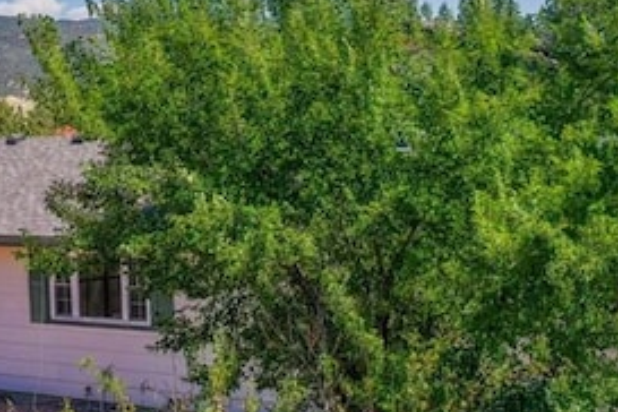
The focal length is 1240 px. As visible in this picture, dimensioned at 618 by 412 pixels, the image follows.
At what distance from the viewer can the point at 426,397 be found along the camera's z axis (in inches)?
367

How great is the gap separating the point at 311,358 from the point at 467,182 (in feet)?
6.81

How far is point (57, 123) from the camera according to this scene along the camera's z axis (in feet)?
40.5

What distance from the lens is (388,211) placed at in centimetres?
977

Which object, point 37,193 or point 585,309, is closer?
point 585,309

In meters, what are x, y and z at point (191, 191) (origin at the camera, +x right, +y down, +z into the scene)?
(-0.97, -0.12, 10.22)

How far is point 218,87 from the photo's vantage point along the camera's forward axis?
10329 millimetres

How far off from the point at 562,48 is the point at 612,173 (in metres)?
1.39

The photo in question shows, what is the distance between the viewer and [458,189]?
978 centimetres

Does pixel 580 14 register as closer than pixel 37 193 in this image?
Yes

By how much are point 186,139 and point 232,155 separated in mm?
474

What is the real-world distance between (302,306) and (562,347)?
2268 millimetres

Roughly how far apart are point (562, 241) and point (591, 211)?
68 cm

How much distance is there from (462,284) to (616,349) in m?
1.51

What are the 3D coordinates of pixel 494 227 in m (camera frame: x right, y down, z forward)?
(1.34, 0.15, 8.93)

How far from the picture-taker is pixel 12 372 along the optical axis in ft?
71.7

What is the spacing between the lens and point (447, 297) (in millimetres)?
9498

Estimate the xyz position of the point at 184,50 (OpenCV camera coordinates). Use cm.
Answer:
(-107, -134, 1066)

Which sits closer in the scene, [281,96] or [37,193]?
[281,96]

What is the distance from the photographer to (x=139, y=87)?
34.8 ft

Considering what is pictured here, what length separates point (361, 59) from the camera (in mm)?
10239
